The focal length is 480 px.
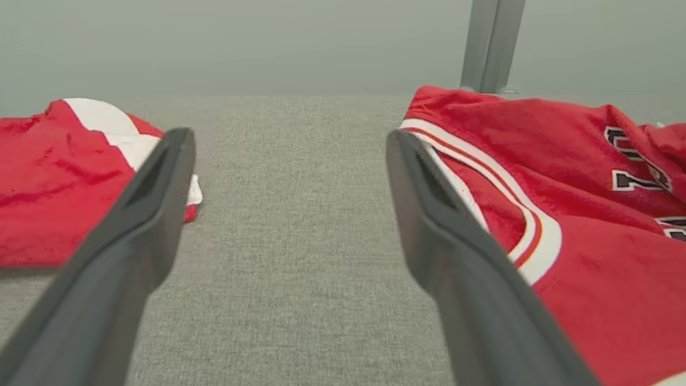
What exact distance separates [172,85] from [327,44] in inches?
10.62

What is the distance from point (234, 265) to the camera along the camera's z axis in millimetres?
278

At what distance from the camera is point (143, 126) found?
378 mm

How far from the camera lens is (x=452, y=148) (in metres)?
0.36

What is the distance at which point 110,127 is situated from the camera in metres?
0.36

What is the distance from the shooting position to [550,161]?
0.33 meters

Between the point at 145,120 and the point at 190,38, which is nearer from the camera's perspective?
the point at 145,120

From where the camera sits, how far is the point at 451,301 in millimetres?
81

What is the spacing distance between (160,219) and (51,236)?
225mm

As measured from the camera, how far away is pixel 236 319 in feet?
0.82

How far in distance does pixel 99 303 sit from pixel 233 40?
2.363ft

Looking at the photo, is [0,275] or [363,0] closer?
[0,275]

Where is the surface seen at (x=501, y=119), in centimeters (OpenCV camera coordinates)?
(10.9, -5.2, 34.5)

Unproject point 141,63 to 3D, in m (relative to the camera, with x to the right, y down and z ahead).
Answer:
(-0.333, -0.213, 0.740)

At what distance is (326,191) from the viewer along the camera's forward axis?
13.06 inches

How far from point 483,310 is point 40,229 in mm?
267

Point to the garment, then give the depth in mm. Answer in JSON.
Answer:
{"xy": [676, 271], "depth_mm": 263}
